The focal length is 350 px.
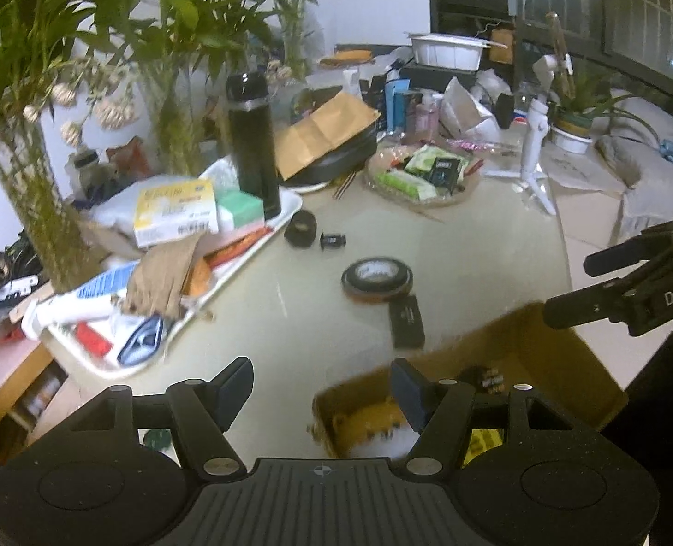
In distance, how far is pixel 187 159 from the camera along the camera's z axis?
0.52m

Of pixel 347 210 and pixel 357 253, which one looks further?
pixel 347 210

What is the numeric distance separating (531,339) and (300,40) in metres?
0.87

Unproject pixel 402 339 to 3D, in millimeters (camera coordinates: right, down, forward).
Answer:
(68, 69, 346)

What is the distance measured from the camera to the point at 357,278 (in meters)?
0.41

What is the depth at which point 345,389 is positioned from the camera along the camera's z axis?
244 mm

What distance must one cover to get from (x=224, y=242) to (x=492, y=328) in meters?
0.36

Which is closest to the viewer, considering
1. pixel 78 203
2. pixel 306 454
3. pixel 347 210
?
pixel 306 454

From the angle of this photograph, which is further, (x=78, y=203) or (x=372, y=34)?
(x=372, y=34)

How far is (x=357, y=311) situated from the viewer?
40.0 cm

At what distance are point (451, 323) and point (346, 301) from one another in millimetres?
128

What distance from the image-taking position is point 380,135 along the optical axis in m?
0.84

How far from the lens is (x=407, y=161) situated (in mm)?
676

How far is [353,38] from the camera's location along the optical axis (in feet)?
4.33

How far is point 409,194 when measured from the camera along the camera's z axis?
0.57m

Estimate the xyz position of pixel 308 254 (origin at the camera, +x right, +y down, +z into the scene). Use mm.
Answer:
(-40, -27, 486)

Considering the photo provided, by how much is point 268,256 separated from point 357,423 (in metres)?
0.30

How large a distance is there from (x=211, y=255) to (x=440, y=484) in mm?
469

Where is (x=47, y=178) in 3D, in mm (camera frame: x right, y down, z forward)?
(-376, -131, 318)

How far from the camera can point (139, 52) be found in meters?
0.37

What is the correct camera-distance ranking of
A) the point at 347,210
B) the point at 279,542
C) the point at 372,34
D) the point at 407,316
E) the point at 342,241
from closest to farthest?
the point at 279,542 < the point at 407,316 < the point at 342,241 < the point at 347,210 < the point at 372,34

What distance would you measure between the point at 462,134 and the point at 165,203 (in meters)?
0.69

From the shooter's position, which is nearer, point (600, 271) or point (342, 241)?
point (600, 271)
